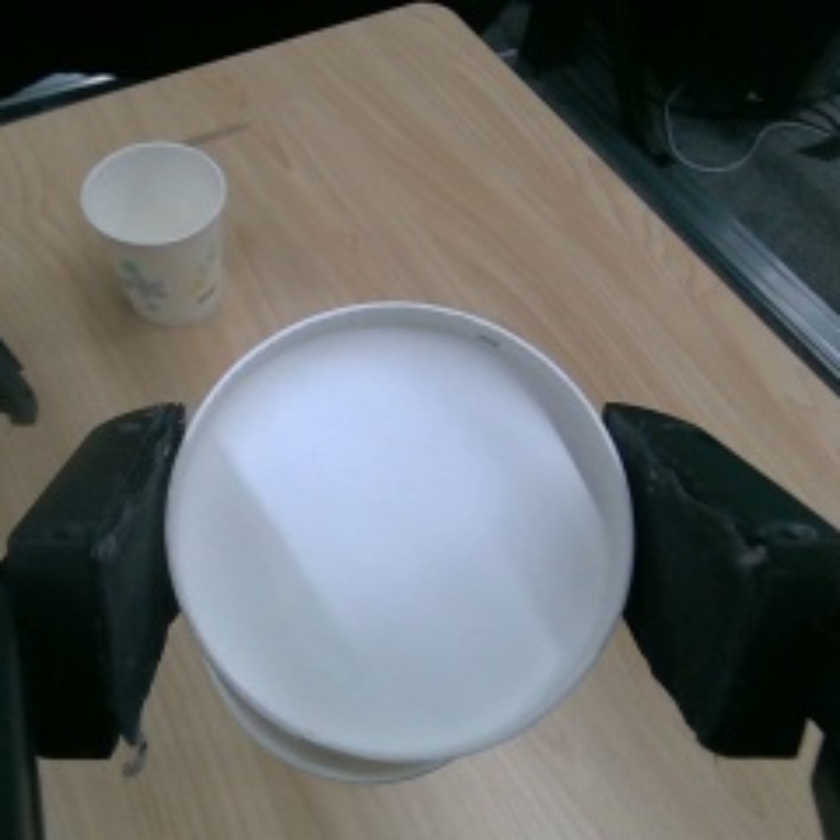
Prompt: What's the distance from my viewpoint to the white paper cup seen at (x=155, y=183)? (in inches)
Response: Depth: 16.1 in.

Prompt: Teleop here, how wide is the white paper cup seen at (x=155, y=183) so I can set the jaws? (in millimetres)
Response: I'd say 66 mm.

